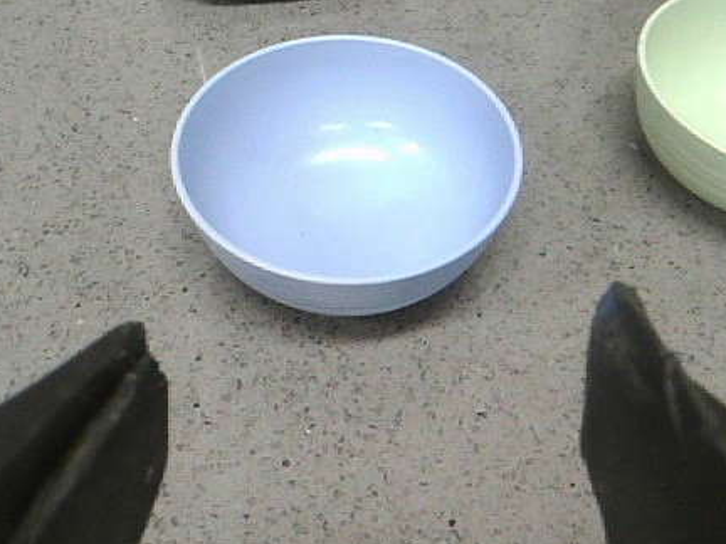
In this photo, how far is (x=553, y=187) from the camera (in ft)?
1.24

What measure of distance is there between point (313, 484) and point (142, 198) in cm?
15.4

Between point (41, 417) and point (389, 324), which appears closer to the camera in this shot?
point (41, 417)

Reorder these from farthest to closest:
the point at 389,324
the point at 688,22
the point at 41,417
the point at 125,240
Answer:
the point at 688,22, the point at 125,240, the point at 389,324, the point at 41,417

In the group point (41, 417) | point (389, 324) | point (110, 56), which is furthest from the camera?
point (110, 56)

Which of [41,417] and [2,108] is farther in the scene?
[2,108]

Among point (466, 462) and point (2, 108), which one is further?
point (2, 108)

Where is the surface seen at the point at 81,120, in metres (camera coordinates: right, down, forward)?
(-0.135, -0.073, 0.398)

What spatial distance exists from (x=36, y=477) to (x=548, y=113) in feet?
1.19

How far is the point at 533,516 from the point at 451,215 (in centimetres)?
12.3

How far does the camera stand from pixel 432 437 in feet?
0.99

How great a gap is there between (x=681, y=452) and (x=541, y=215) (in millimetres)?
285

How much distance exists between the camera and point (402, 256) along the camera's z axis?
1.121 ft

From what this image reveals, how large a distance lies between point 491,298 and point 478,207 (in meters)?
0.04

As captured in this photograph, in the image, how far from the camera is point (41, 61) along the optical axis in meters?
0.42

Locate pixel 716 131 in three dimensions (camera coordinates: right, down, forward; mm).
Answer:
(172, -68, 391)

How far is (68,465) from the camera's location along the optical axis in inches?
3.42

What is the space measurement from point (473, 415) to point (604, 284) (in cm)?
8.5

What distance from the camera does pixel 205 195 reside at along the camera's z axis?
0.32 m

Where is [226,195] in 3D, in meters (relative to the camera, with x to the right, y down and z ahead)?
(-0.056, -0.031, 0.339)

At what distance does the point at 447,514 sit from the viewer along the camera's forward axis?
284 mm

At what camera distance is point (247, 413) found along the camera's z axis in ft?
1.00

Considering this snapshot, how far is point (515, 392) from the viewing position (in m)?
0.31
